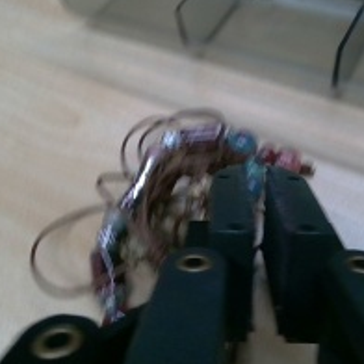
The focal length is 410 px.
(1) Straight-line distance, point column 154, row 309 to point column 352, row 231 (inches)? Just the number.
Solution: 3.0
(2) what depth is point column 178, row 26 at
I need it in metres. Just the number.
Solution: 0.174
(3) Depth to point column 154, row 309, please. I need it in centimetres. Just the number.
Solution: 6.1
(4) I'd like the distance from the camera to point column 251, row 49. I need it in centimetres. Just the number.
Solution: 16.3
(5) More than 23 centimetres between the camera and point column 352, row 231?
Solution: No.
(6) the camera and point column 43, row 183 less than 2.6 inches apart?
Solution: No.
